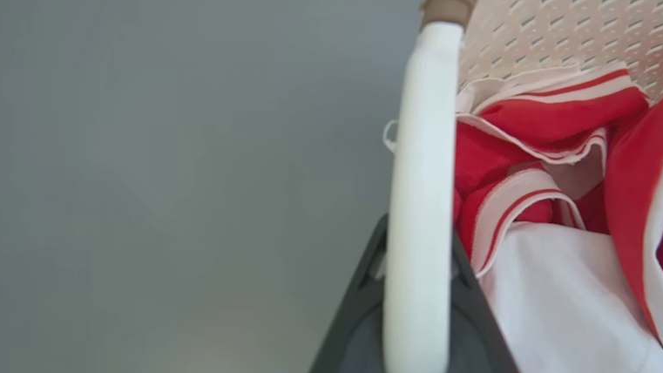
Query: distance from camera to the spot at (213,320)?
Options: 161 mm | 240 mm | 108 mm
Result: 240 mm
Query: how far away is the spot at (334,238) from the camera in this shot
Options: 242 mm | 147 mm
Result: 242 mm
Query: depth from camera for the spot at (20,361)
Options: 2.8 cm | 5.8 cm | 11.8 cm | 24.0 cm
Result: 24.0 cm
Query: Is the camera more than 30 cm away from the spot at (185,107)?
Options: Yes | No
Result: No
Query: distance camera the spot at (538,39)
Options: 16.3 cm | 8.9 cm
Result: 16.3 cm
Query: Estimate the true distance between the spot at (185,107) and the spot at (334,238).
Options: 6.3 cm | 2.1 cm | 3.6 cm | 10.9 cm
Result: 10.9 cm
